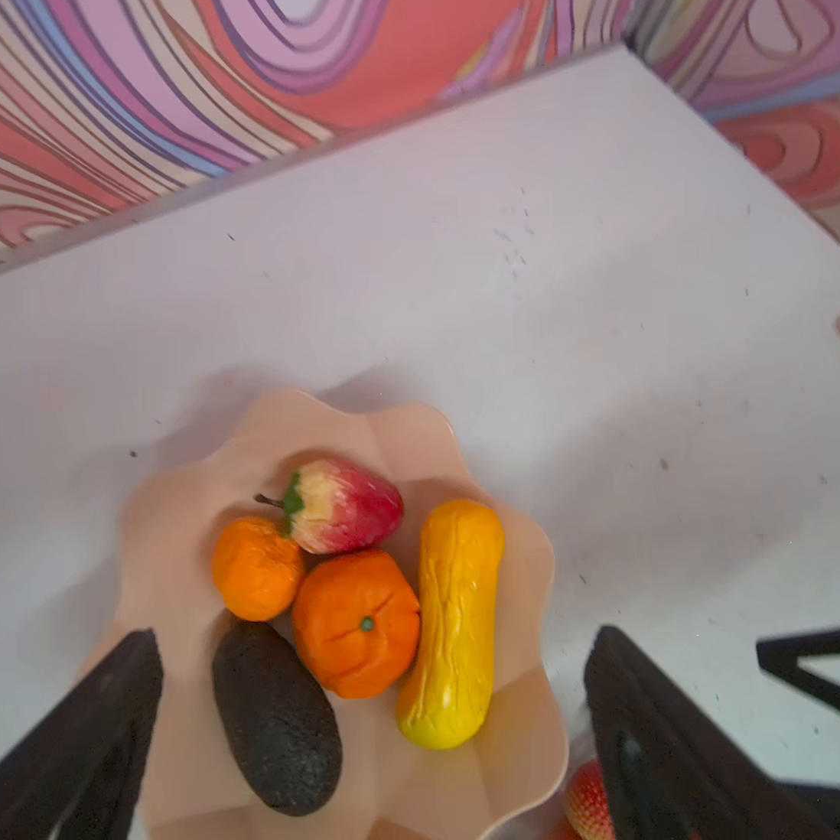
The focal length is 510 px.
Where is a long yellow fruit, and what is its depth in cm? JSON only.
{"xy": [447, 688], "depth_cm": 26.1}
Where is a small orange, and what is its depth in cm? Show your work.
Position in the image: (258, 567)
Edges: (214, 552), (298, 586)
Size in pixels = √((298 − 214)² + (586 − 552)²) = 91 px
Real size ≈ 5.1 cm
Distance = focal length × real size / size in pixels = 510 × 5.1 / 91 = 28.6 cm
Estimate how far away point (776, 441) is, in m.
0.41
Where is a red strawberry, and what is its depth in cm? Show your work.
Position in the image: (340, 503)
Edges: (292, 537), (378, 477)
Size in pixels = √((378 − 292)² + (537 − 477)²) = 105 px
Real size ≈ 6.0 cm
Distance = focal length × real size / size in pixels = 510 × 6.0 / 105 = 29.1 cm
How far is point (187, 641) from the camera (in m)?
0.29
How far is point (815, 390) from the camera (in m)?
0.43
